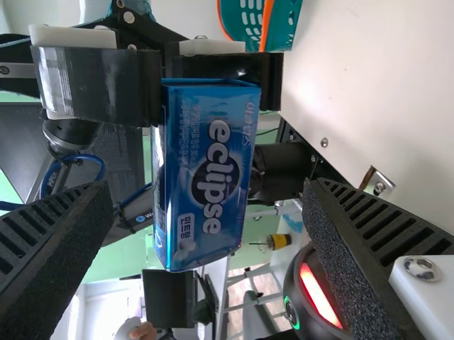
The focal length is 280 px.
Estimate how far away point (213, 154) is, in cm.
10.2
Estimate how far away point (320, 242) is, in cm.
9.7
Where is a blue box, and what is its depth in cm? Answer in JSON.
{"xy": [203, 138], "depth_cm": 9.8}
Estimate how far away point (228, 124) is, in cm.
10.0
